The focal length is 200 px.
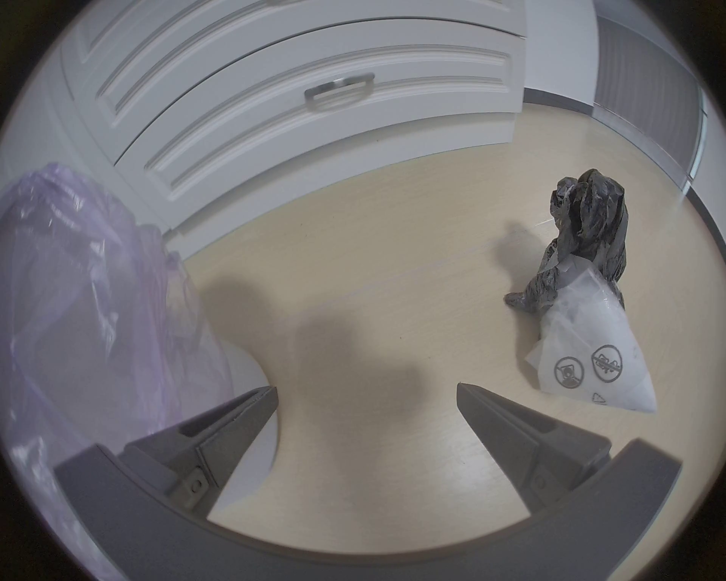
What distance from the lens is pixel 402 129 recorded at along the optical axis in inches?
11.15

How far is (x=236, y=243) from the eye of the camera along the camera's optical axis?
33.0 centimetres

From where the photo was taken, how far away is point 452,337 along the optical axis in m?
0.172

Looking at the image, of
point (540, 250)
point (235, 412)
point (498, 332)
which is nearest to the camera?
point (235, 412)

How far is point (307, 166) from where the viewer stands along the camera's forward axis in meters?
0.301

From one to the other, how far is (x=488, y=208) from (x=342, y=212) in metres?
0.220

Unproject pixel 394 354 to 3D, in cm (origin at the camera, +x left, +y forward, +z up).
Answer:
(-2.9, 17.7, -5.9)

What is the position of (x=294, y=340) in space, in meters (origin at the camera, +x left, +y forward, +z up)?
(0.076, 0.205, -0.054)

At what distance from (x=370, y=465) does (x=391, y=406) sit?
54mm

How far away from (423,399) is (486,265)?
159 mm

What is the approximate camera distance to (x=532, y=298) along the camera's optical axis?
14.8 cm

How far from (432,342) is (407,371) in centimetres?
3.6

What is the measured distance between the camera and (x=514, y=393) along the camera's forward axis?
12.9 centimetres

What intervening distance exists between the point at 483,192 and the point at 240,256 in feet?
1.367

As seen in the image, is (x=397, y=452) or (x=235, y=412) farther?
(x=397, y=452)

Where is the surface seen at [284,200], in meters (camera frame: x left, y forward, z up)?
(0.155, 0.345, 0.177)

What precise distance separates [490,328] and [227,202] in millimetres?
450

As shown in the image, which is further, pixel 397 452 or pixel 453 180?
pixel 453 180

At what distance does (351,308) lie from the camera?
210 millimetres

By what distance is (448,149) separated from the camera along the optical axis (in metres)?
0.334

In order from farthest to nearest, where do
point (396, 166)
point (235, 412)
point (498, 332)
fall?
point (396, 166) → point (498, 332) → point (235, 412)

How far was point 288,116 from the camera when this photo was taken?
22.3cm

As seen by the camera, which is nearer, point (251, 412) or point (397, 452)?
point (251, 412)
